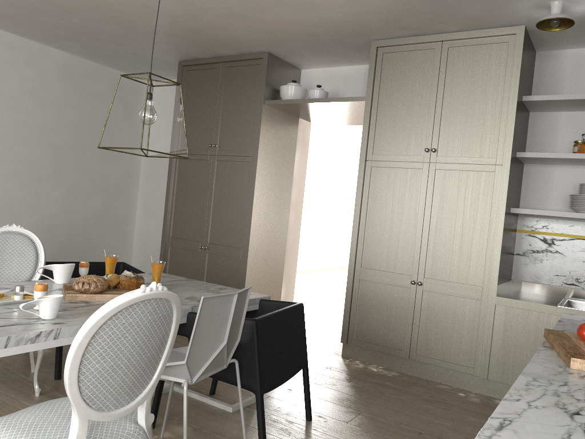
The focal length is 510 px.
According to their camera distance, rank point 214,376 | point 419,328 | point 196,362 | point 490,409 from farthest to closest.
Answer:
point 419,328 > point 490,409 > point 214,376 > point 196,362

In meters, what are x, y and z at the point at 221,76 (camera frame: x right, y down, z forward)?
(-0.63, -1.29, 4.55)

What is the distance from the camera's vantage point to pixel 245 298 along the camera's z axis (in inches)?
81.1

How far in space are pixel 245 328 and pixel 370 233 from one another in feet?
5.93

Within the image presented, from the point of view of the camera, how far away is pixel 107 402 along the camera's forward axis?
1391 millimetres

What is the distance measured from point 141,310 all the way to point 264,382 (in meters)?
0.94

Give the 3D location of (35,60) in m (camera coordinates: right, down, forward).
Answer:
(-2.38, -1.47, 4.70)

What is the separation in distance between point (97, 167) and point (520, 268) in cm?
418

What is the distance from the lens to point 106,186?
18.0ft

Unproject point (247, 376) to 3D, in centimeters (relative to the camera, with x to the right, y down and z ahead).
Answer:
(-19, 66, 213)

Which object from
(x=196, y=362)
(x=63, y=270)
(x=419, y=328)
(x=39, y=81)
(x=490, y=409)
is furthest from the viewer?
(x=39, y=81)

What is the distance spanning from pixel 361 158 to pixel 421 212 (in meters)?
0.61

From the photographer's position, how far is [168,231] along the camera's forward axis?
4.84m

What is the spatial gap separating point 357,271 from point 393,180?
714 millimetres

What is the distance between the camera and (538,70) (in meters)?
3.63

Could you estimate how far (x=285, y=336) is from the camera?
2.39 meters

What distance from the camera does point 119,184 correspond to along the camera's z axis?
18.4 ft

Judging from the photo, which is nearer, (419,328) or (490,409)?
(490,409)

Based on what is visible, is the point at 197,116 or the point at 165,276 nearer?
the point at 165,276

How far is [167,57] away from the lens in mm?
4752

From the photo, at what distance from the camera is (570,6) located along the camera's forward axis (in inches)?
113

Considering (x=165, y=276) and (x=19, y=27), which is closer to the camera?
(x=165, y=276)

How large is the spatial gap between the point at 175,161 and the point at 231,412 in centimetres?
282
